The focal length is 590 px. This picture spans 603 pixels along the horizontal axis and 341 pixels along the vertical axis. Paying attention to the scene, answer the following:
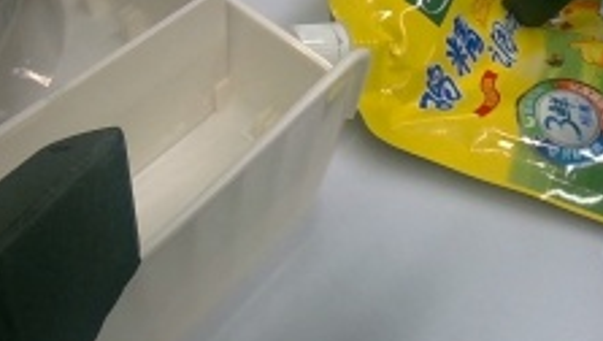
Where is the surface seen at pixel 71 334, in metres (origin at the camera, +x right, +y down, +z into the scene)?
(-0.031, 0.022, 0.081)

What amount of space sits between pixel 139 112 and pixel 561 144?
158mm

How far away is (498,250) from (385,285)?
0.048 meters

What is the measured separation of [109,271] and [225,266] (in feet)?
0.257

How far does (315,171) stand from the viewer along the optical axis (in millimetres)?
182

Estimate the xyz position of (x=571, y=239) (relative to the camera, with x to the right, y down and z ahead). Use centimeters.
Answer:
(10.6, 2.7, 22.2)

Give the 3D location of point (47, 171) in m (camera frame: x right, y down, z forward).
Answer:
(-0.035, 0.000, 0.084)

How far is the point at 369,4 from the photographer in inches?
9.67

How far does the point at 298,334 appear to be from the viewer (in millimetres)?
192

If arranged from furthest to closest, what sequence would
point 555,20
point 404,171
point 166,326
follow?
point 555,20 > point 404,171 > point 166,326

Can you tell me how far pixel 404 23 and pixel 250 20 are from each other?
0.075 m

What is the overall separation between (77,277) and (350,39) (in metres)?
0.183

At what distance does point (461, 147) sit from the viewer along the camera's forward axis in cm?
22.5

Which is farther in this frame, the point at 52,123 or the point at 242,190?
the point at 52,123

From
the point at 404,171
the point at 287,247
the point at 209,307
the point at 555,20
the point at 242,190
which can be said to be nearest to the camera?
the point at 242,190

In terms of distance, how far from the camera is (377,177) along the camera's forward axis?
0.755 ft

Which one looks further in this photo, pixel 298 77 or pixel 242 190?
pixel 298 77

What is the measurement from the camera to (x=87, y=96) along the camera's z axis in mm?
175

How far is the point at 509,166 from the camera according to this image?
0.223 meters

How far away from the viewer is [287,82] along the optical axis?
0.661ft

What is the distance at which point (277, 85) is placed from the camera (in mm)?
206

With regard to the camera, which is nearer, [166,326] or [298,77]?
[166,326]

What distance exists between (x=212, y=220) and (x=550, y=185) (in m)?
0.144
